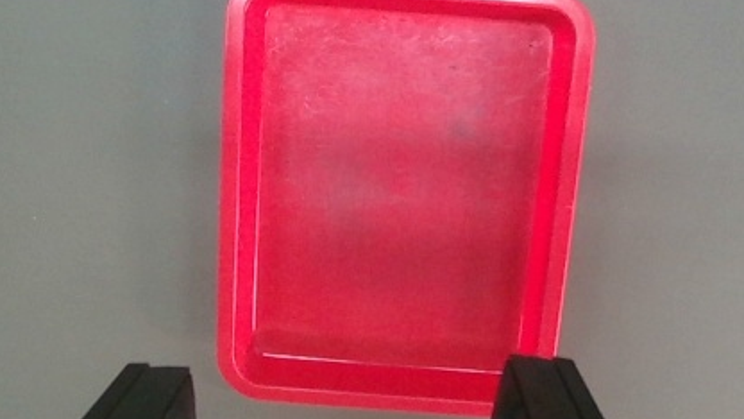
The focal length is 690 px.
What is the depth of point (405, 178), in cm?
54.1
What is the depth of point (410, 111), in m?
0.532
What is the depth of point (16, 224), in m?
0.556
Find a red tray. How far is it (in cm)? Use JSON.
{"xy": [403, 115], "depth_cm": 53.2}
